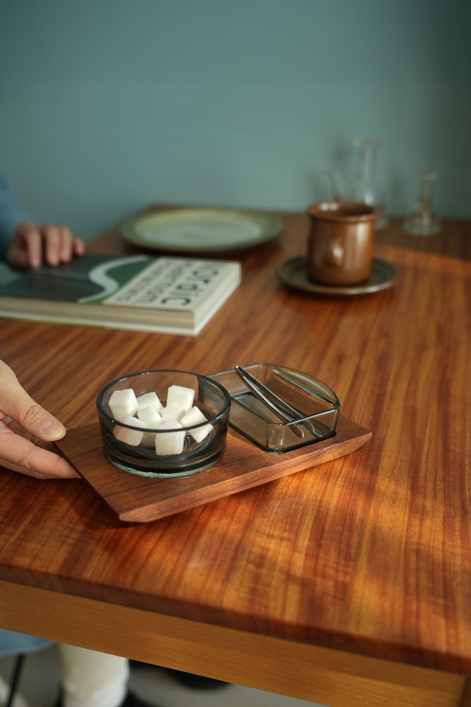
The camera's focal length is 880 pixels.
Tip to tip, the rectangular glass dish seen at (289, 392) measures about 4 inches.
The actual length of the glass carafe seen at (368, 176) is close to 6 inches.
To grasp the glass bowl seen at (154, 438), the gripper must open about 4 inches.
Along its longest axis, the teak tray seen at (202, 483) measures 9 inches.
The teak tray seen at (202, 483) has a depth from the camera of 25 inches.
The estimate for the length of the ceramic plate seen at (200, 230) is 9 inches.
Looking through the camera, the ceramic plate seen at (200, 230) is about 50 inches away.
